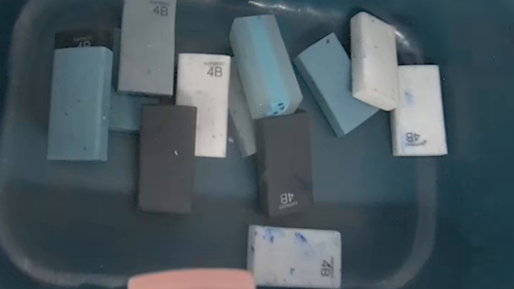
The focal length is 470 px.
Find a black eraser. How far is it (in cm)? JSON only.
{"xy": [168, 122], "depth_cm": 20.4}
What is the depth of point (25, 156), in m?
0.21
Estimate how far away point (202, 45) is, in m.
0.24
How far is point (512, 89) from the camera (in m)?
0.21
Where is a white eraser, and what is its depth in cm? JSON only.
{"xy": [415, 120], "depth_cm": 24.2}
